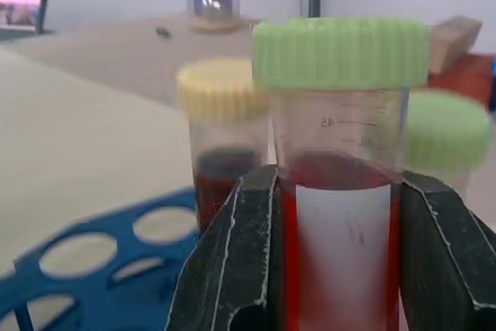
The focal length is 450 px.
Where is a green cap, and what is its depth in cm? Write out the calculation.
Pixel: (303, 53)
Endpoints: (253, 54), (429, 54)
Size in pixels = 429 - 253 = 176 px
Actual size ~ 2.9 cm
Depth = focal length * actual size / size in pixels = 450 * 2.9 / 176 = 7.4 cm
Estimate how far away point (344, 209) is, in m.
0.077
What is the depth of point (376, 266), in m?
0.082
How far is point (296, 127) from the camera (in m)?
0.076
